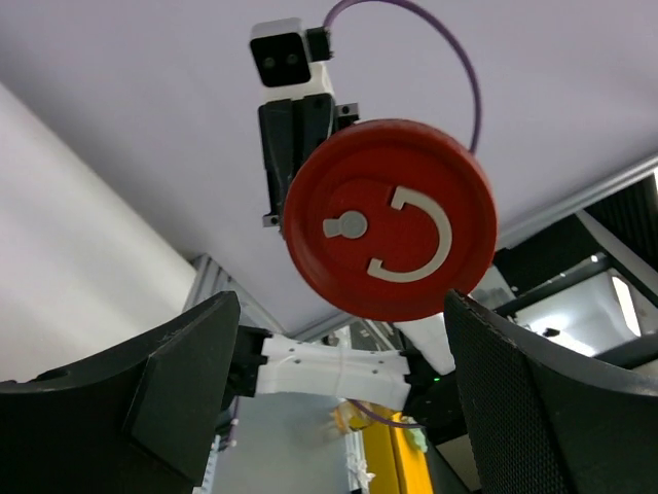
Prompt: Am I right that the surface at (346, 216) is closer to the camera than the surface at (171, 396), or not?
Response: No.

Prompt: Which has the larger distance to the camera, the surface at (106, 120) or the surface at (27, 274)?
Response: Given the surface at (106, 120) and the surface at (27, 274), the farther one from the lens is the surface at (106, 120).

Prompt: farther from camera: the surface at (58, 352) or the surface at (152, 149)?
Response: For the surface at (58, 352) versus the surface at (152, 149), the deeper object is the surface at (152, 149).

